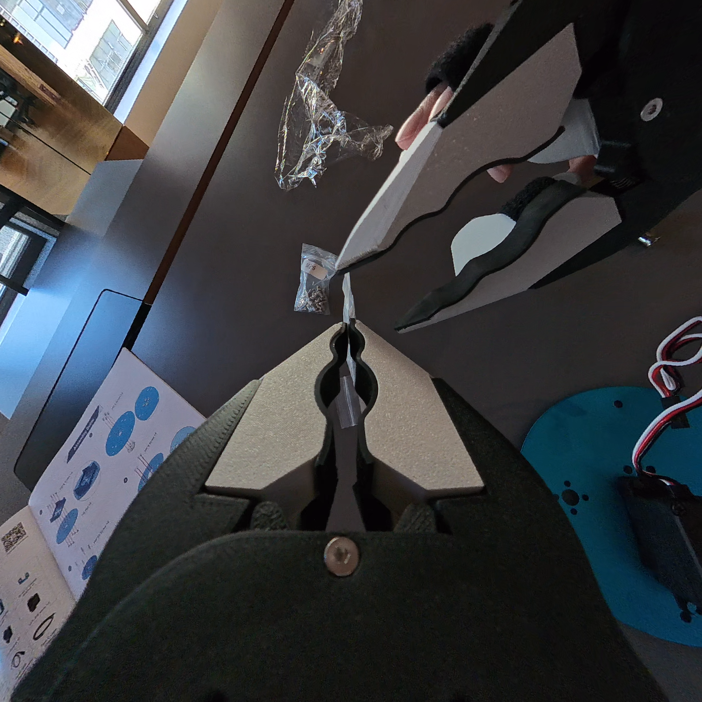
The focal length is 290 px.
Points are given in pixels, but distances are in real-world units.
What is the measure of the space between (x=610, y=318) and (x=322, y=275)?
205 mm

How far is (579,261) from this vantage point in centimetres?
13.0

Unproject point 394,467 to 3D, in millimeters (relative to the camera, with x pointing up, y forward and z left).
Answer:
(-27, 68, -10)

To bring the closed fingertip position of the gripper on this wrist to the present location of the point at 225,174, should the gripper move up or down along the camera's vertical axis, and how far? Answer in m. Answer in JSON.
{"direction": "up", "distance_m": 0.209}

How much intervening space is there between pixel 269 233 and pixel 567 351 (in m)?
0.290

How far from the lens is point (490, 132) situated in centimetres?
9.9

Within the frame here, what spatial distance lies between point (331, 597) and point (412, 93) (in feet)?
1.277

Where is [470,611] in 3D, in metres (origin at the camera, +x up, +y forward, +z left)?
(-0.039, 0.044, -0.018)

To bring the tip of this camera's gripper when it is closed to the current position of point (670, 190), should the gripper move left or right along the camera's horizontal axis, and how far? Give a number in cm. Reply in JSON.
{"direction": "right", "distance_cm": 12.3}

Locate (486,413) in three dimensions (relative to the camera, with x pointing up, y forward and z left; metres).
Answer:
(-0.042, 0.197, -0.091)

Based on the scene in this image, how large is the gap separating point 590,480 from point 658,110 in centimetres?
17.0

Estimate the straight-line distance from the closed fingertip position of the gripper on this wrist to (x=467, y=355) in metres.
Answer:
0.104

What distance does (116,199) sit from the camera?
1.303 meters

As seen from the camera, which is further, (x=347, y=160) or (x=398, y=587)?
(x=347, y=160)

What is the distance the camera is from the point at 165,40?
2.620 m

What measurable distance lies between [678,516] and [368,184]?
0.998 feet

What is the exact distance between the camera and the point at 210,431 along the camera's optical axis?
7.8 cm

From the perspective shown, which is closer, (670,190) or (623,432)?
(670,190)

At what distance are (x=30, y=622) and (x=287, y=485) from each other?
1.366ft

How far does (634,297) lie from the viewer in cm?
18.4

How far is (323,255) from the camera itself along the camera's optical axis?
25.4 cm

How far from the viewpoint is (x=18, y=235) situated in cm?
140.3

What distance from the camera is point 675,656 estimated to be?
0.463 feet

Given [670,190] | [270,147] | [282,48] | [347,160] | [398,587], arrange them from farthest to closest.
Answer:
[282,48]
[270,147]
[347,160]
[670,190]
[398,587]

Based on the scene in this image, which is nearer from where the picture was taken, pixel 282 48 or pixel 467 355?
pixel 467 355

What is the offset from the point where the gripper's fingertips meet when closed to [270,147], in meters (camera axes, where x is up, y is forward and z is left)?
(0.231, 0.202, 0.096)

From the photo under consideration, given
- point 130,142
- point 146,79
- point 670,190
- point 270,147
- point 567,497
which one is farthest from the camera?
point 146,79
